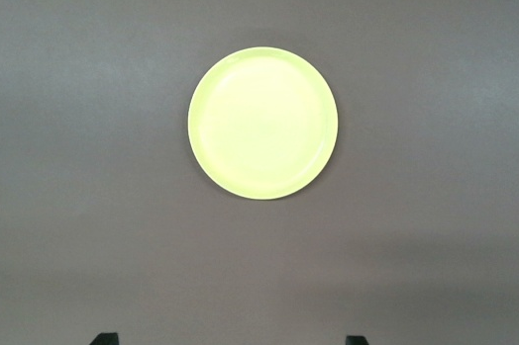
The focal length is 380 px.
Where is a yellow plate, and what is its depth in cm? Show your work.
Pixel: (262, 110)
Edges: (262, 47), (262, 199)
Span in the image = 199 - 47 = 152 px
Actual span ≈ 18.5 cm
Depth = focal length · actual span / span in the image = 380 · 18.5 / 152 = 46.2 cm
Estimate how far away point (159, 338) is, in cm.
53.4
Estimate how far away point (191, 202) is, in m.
0.505
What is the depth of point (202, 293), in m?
0.522
